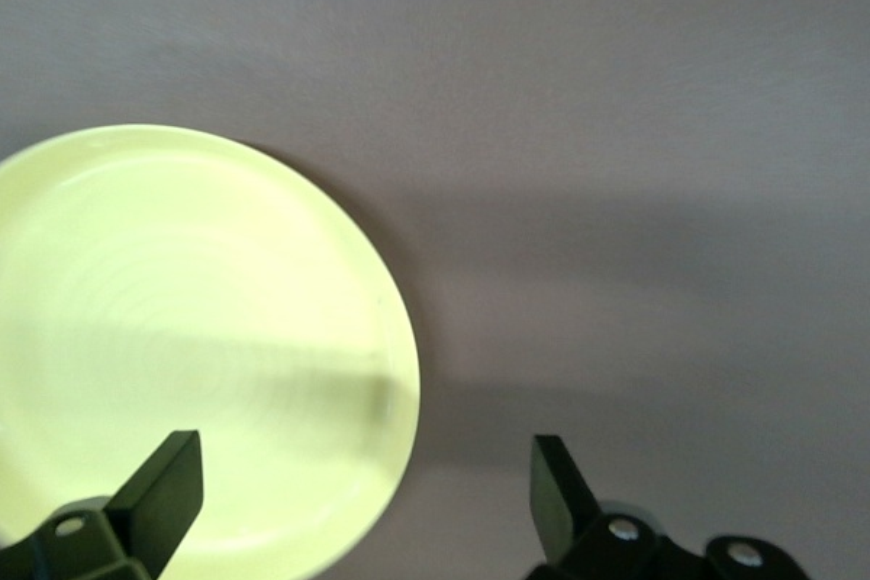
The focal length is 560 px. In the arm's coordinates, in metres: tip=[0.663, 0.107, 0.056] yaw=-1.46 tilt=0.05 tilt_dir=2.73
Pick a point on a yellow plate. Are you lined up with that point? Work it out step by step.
Yellow plate: at (150, 282)
Going straight down, the gripper lands at: (383, 381)
Offset right in the image ≈ -0.088 m
Offset up in the image ≈ 0.038 m
Image right, in the arm's axes = (cos(yaw), sin(yaw)) = (cos(-1.46), sin(-1.46)) = (0.111, -0.994)
Image up, in the arm's axes = (-sin(yaw), cos(yaw)) = (0.994, 0.111)
Move = offset right * image right + offset up * image up = -0.088 * (0.111, -0.994) + 0.038 * (0.994, 0.111) = (0.028, 0.092) m
Target = tip + move = (0.663, 0.107) + (0.028, 0.092) = (0.691, 0.199) m
Distance to move = sqrt(0.028^2 + 0.092^2) = 0.096 m
Lined up (within 0.02 m)? 0.096 >= 0.02, so no
